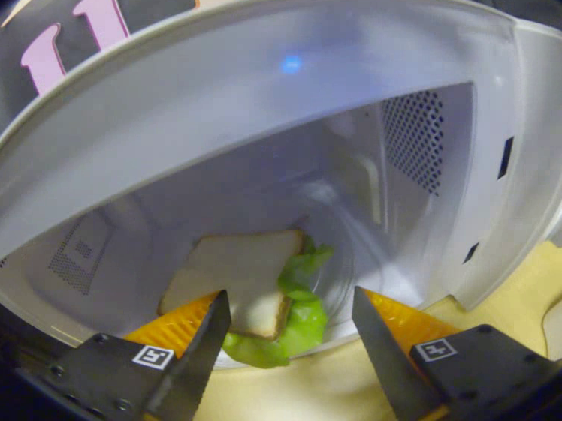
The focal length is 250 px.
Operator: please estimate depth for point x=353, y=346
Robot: Looks like 18 cm.
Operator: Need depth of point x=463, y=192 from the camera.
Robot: 9 cm or so.
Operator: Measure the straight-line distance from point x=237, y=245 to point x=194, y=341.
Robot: Looks like 12 cm.
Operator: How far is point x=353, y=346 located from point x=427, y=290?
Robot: Close to 9 cm.
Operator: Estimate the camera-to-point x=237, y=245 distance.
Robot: Approximately 20 cm.
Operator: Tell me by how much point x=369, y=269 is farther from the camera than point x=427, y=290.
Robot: Around 5 cm deeper.
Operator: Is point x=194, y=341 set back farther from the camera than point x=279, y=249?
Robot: no
